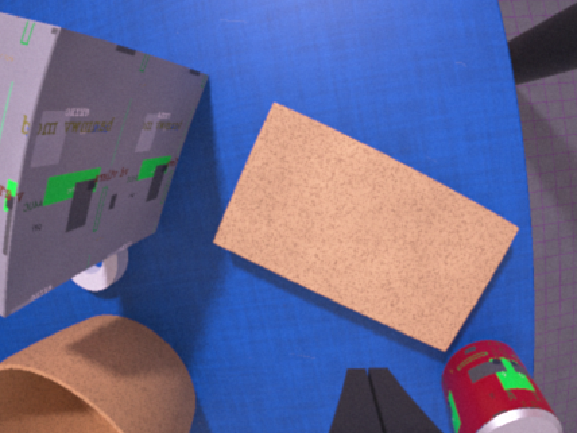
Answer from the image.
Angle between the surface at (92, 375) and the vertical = 5 degrees
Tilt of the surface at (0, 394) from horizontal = 85 degrees
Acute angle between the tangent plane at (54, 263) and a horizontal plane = 90 degrees
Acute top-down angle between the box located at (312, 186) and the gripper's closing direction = 26 degrees
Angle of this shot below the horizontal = 76 degrees
